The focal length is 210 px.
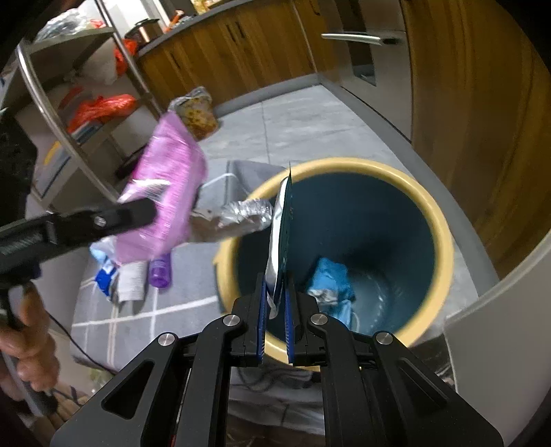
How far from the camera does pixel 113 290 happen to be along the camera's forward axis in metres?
0.274

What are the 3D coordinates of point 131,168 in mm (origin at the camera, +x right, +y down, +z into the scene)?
(-631, -256, 742)

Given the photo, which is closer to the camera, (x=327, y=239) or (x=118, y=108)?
(x=327, y=239)

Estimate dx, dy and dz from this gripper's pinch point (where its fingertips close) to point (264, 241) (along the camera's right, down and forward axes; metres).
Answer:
(-0.018, -0.016, 0.172)

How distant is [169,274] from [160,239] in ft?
0.646

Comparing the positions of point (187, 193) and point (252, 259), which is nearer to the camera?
point (187, 193)

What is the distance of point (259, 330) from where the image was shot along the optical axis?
0.252ft

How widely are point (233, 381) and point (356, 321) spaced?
0.279 metres

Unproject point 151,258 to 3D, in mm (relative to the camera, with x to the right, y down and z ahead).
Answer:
(-84, 21, 124)

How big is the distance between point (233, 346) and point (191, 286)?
0.223m

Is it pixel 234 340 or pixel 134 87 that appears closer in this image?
pixel 234 340

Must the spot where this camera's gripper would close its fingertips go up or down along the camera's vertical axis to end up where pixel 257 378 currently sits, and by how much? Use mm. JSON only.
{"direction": "down", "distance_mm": 131}

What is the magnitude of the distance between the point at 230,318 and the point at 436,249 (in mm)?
201

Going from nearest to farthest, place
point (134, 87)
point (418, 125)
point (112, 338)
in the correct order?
point (112, 338) → point (418, 125) → point (134, 87)

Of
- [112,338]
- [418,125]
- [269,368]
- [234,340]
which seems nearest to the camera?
[234,340]

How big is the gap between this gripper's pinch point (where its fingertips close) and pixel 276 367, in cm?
16.5

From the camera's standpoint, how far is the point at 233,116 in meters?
1.287

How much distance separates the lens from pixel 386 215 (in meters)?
0.272

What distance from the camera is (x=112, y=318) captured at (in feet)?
0.910

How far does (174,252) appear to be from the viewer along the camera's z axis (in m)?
0.319

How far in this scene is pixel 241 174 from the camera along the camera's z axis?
1.403 ft

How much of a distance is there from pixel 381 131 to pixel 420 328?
0.728 m

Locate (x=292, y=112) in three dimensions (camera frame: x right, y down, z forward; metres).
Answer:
(0.090, -0.617, 1.023)

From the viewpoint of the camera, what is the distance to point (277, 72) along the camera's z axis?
3.724ft

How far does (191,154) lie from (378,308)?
0.414m

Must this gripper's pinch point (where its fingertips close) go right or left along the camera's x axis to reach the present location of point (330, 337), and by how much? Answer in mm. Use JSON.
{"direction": "right", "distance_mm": 19}

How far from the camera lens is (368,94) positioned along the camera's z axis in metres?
0.598
